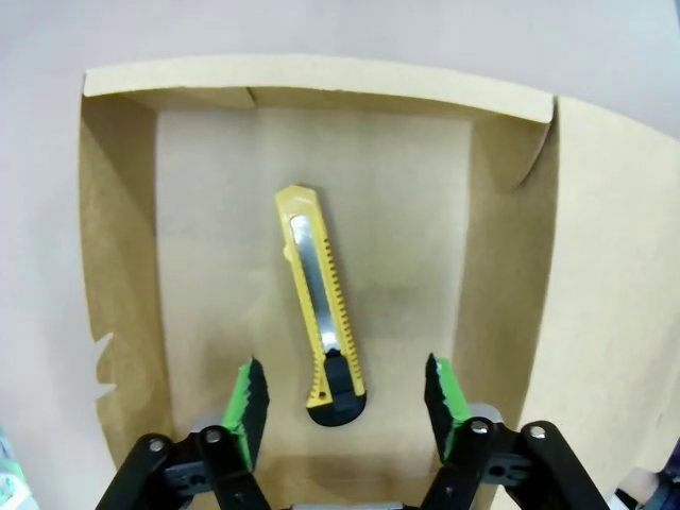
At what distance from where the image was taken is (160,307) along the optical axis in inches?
8.39

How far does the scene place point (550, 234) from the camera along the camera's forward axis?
137mm

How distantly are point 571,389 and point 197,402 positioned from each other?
8.41 inches

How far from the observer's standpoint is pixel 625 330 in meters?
0.152

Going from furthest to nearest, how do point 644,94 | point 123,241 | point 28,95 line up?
point 644,94
point 28,95
point 123,241

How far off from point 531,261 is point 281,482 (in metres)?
0.209

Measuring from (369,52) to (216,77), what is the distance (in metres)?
0.118

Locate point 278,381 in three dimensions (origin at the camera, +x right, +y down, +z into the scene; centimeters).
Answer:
(-3.7, 7.2, 22.7)

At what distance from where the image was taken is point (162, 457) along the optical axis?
88mm

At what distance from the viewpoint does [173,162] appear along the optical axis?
20.0 centimetres

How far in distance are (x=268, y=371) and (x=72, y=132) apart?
0.639 ft

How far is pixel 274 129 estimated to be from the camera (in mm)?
201

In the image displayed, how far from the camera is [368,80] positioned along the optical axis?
11.9cm

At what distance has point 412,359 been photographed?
232 mm

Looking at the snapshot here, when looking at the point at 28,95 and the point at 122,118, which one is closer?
the point at 122,118

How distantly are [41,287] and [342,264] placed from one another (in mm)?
202

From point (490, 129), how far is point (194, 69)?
0.150 metres

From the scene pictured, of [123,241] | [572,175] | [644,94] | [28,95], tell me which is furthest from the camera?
[644,94]

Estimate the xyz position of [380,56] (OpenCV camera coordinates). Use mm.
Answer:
(23, -119, 199)

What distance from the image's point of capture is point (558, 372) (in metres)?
0.146

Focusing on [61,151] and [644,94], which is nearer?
[61,151]

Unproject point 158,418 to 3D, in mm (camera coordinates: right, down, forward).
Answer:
(-107, 91, 199)

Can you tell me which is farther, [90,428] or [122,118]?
[90,428]
